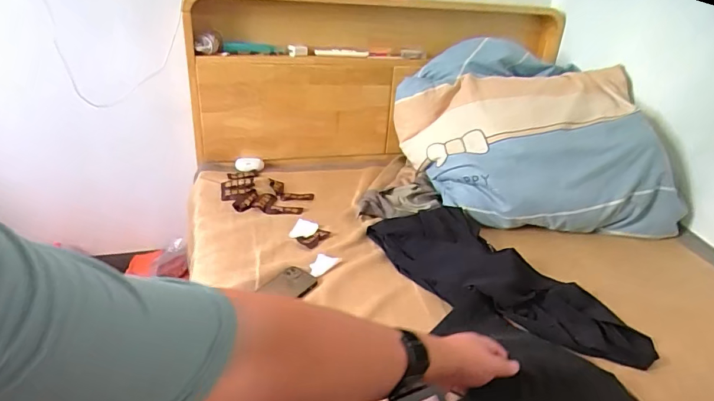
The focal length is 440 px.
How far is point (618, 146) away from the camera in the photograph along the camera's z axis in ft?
3.389

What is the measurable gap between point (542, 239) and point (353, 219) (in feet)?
1.511

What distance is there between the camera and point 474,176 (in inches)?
42.51

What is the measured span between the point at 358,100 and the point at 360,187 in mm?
256

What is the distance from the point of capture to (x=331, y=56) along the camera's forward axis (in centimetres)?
129.0

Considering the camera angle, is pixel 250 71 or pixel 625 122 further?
pixel 250 71

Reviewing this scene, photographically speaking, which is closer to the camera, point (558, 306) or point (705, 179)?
point (558, 306)

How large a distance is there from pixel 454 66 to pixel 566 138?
37.5 cm

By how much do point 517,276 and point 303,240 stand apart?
460 mm

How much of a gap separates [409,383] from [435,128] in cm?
83.1

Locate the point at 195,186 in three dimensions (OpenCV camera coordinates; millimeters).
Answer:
(-451, -39, 1239)

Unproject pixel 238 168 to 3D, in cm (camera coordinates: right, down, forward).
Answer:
(-34.5, -9.3, 128.7)

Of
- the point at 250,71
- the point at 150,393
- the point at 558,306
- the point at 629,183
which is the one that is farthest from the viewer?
the point at 250,71

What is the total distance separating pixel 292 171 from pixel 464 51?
602 millimetres

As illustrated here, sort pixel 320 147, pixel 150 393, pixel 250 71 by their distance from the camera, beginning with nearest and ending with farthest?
pixel 150 393 → pixel 250 71 → pixel 320 147

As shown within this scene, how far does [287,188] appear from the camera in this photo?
4.060 feet

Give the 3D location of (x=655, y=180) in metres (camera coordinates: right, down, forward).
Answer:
(0.685, -0.045, 1.017)

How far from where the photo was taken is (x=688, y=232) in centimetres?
106.1

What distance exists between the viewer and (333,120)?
1.333 meters

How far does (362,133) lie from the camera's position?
135.2 cm

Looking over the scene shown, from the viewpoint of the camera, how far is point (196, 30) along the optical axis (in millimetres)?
1152

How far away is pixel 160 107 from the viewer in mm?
1247
